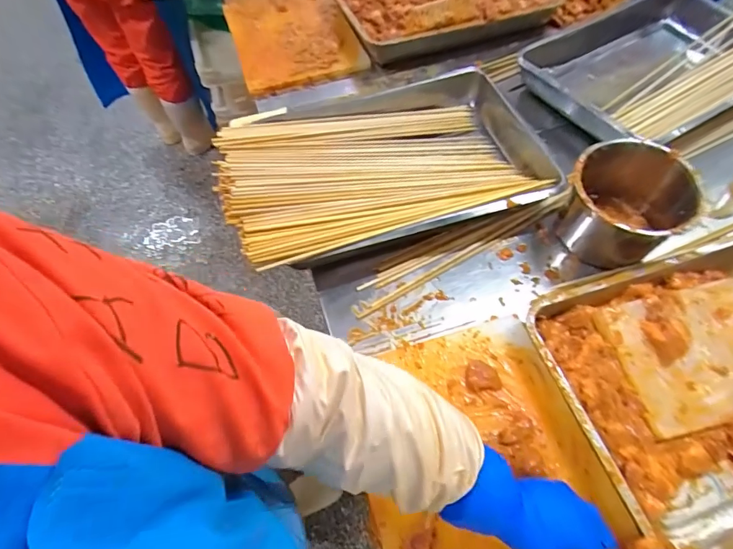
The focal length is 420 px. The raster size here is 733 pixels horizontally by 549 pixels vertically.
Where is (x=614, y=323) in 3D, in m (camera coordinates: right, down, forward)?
(0.333, 0.065, 0.563)

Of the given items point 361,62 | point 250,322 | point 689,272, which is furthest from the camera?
point 361,62

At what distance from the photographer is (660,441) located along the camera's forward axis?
1.695 ft

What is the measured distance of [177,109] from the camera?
65.00 inches

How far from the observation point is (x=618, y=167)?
0.650 meters

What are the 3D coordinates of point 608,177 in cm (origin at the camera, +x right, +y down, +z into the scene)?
(38.5, -15.5, 66.8)

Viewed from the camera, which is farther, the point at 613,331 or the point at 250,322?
the point at 613,331

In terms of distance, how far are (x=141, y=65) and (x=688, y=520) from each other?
1.845m

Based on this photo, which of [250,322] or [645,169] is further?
[645,169]

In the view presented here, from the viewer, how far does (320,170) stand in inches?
27.09

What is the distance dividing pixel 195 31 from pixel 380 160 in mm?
1211

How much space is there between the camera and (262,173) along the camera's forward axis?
660 mm

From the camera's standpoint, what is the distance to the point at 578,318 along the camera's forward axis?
0.585m

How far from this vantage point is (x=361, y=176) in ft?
2.246

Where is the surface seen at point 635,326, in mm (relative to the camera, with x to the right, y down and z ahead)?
(360, 70, 561)

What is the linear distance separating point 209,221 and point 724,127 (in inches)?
65.30

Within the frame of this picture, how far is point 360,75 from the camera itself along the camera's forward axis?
0.940 meters

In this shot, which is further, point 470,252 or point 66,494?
point 470,252

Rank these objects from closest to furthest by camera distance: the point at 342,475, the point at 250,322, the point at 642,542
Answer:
1. the point at 250,322
2. the point at 342,475
3. the point at 642,542

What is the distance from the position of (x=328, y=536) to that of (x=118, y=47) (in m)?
1.720

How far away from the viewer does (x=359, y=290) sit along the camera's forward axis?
25.83 inches

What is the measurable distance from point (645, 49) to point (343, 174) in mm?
857

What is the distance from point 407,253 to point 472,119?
35.0 centimetres
